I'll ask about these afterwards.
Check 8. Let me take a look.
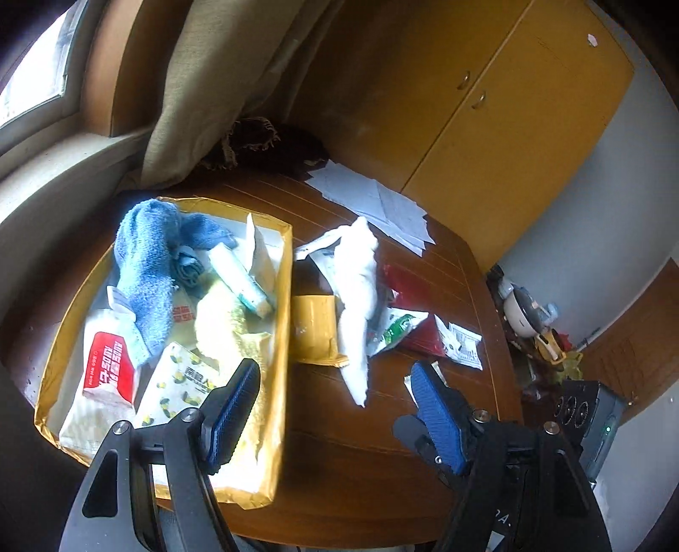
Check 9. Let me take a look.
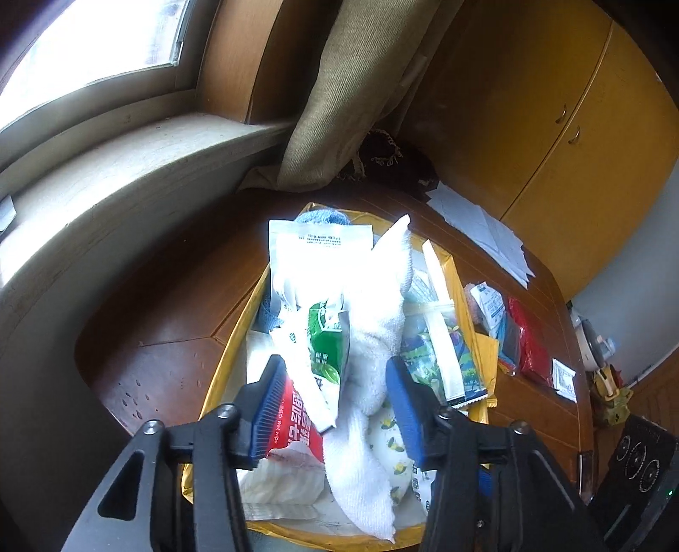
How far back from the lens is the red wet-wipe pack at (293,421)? about 130mm
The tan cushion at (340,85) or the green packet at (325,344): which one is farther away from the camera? the tan cushion
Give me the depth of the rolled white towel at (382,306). about 153mm
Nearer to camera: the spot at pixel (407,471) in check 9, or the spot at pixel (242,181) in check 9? the spot at pixel (407,471) in check 9
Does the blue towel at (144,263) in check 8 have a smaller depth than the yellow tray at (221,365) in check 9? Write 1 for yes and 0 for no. 0
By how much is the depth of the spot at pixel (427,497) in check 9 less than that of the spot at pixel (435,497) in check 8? 90mm
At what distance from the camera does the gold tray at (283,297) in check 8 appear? about 242mm
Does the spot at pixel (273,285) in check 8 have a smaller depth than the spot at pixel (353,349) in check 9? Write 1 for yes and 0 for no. 0
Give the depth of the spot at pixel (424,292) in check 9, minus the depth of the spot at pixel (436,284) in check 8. -270mm
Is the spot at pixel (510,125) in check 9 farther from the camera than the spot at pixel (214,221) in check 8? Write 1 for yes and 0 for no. 1
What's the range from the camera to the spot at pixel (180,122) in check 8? about 236mm
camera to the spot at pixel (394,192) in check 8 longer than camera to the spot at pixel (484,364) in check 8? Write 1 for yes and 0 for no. 1
